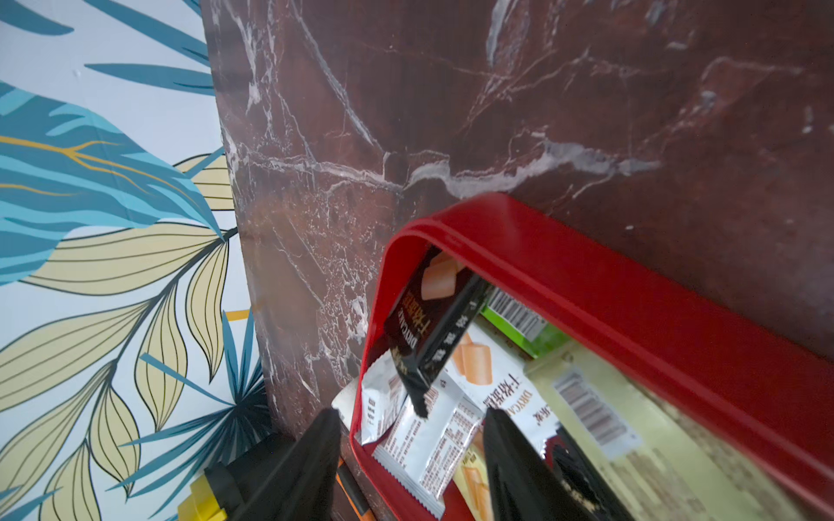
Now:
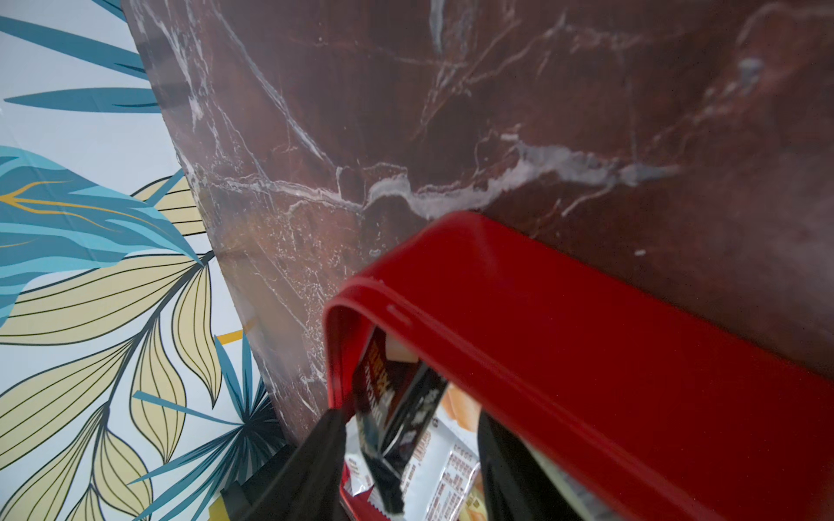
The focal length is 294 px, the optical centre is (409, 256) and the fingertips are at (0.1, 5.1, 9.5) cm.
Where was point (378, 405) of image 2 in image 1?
[414, 334]
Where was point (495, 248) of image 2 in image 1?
[519, 217]
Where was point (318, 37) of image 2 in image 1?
[389, 45]
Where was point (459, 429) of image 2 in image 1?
[466, 384]
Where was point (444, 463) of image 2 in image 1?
[448, 419]
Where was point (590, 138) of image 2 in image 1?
[599, 139]
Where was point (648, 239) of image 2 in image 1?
[636, 216]
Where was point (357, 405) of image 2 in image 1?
[391, 341]
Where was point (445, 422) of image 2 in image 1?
[454, 377]
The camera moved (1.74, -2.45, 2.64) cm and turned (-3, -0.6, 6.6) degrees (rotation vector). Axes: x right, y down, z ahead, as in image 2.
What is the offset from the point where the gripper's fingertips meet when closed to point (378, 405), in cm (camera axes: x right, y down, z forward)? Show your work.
Same point in image 1: (414, 334)
Lens distortion: small
Corrected for the turn = (414, 334) rotated by (3, 0.6, -6.6) degrees = (425, 317)
Parallax in y = 317 − 405 = -88 px
Pixels from centre = 317 − 256 = 61 px
Depth = (focal length × move down − pixels from centre × move ahead) / parallax = (294 × (-2.45) − 61 × 2.64) / (-88) = (-720.3 − 161.04) / (-88) = -881.34 / (-88) = 10.0 cm
Right of the camera ≈ -1.1 cm
Down from the camera ≈ 4.8 cm
From the fingertips = (right, down, depth) − fingertips = (-1.1, 4.8, 10.0) − (0.1, 5.1, 9.5) = (-1.2, -0.3, 0.5) cm
Between the fingers? maybe
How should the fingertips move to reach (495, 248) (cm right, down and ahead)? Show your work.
Same point in image 1: (519, 217)
Lens distortion: small
Corrected for the turn = (519, 217) rotated by (3, 0.6, -6.6) degrees = (517, 188)
Parallax in y = 188 − 248 = -60 px
Pixels from centre = 188 − 256 = -68 px
Depth = (focal length × move down − pixels from centre × move ahead) / parallax = (294 × (-2.45) − (-68) × 2.64) / (-60) = (-720.3 − (-179.52)) / (-60) = -540.78 / (-60) = 9.0 cm
Right of the camera = (x − centre x) × depth / focal length = (495 − 409) × 9.0 / 294 = 2.6 cm
Down from the camera = (y − centre y) × depth / focal length = (248 − 256) × 9.0 / 294 = -0.2 cm
From the fingertips = (right, down, depth) − fingertips = (2.6, -0.2, 9.0) − (0.1, 5.1, 9.5) = (2.5, -5.3, -0.5) cm
Between the fingers? no
